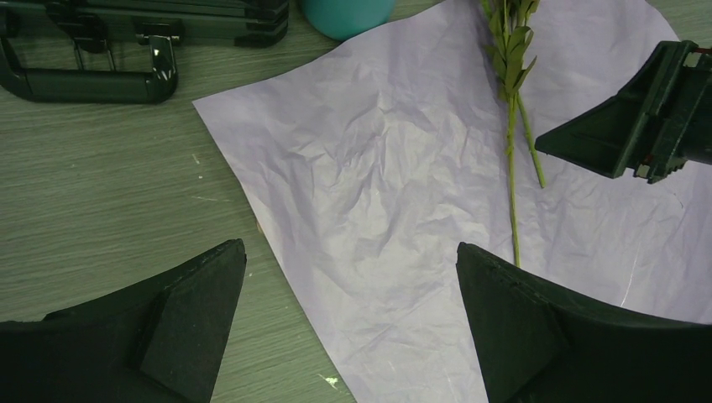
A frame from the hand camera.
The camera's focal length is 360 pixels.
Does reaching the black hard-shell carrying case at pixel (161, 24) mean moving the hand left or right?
Left
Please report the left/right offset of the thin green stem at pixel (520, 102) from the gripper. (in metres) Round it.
0.19 metres to the right
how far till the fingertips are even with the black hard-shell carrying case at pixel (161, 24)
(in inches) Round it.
~9 inches
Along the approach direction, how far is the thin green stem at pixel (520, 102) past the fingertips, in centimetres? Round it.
~27 centimetres
